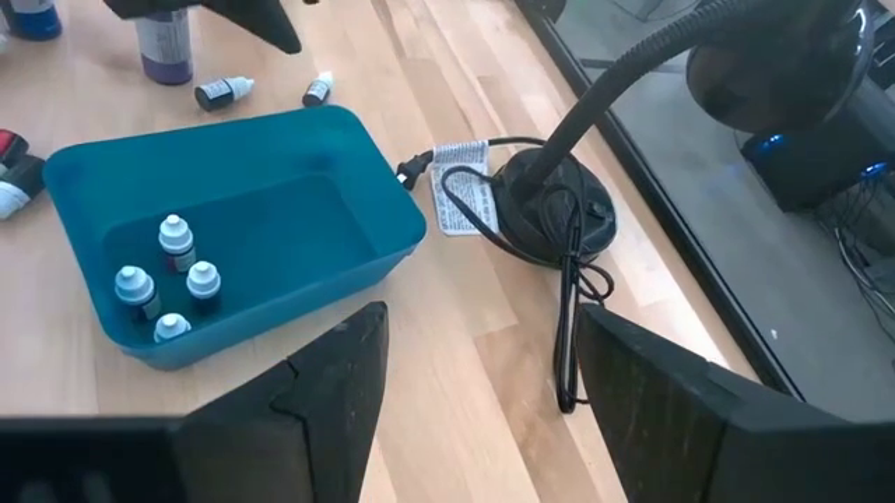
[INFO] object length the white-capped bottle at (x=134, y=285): 3.4 centimetres
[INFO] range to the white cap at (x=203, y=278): 26.5 centimetres
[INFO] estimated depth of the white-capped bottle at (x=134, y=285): 25.1 centimetres
